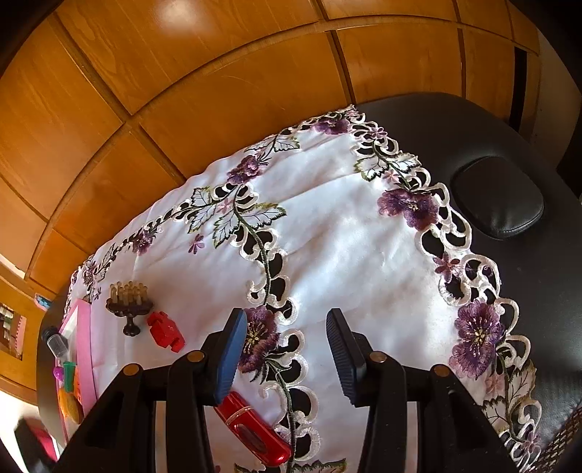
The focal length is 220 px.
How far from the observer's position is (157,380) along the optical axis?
0.07 m

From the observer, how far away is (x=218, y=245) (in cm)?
25.5

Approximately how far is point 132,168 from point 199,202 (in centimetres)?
20.8

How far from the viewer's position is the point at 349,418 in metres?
0.12

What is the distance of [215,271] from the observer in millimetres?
237

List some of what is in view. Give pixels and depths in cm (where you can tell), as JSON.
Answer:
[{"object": "red case", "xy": [254, 433], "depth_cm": 12.0}, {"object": "candelabra", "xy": [128, 302], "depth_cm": 21.2}, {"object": "tray", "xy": [83, 349]}]

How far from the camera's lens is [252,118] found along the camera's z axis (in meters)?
0.35

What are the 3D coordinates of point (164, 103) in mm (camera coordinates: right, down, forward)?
(-210, -261, 280)

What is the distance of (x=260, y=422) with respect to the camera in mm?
130

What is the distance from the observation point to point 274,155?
0.30m

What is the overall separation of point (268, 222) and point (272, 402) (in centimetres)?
17.8

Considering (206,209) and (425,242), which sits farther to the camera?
(206,209)

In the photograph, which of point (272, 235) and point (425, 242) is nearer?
point (425, 242)

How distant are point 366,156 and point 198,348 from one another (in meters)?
0.28

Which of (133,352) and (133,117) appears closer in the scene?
(133,352)

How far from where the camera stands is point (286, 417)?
138 mm

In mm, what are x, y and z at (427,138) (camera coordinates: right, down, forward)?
(191, -157, 226)

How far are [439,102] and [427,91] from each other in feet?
0.46
